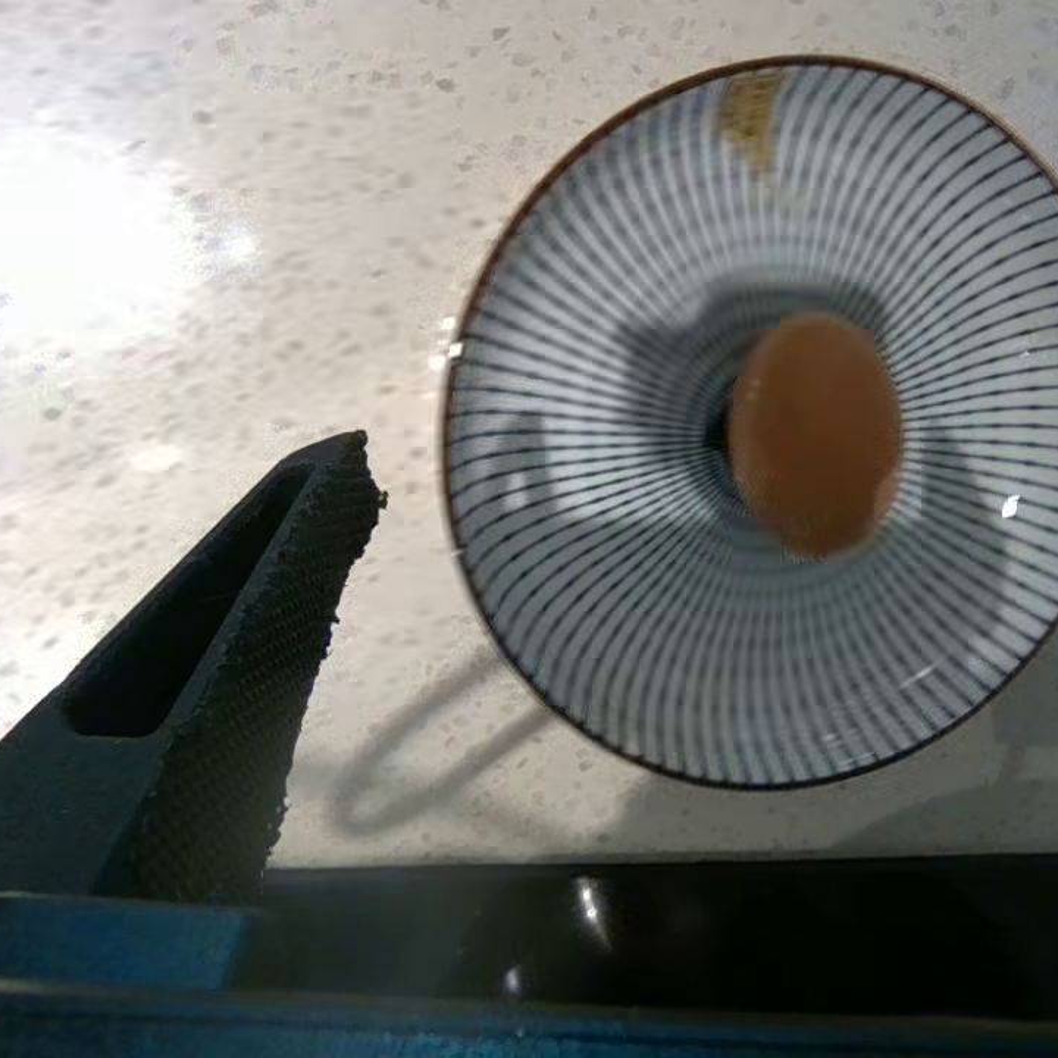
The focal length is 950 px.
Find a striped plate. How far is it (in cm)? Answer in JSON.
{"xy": [805, 185], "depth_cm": 21.5}
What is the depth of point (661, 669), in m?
0.237
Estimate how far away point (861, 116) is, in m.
0.210
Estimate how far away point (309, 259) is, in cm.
21.3
